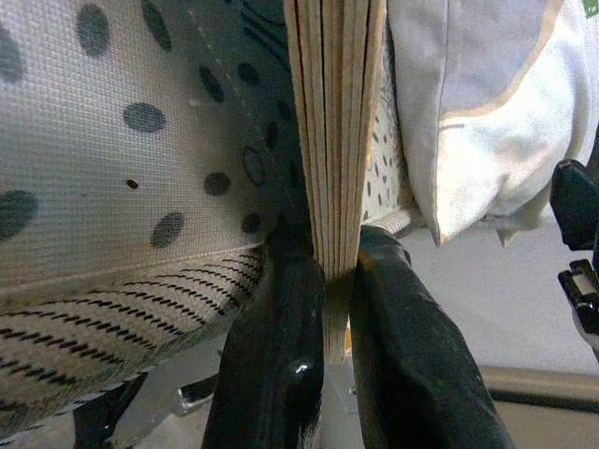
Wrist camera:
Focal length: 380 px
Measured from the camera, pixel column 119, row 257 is 0.070m away.
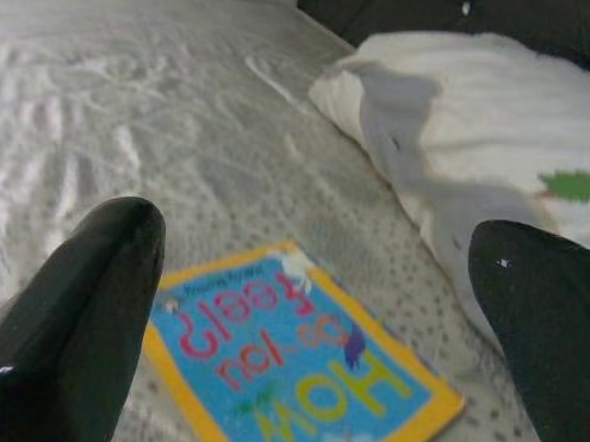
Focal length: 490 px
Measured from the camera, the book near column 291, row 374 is 0.315m away.
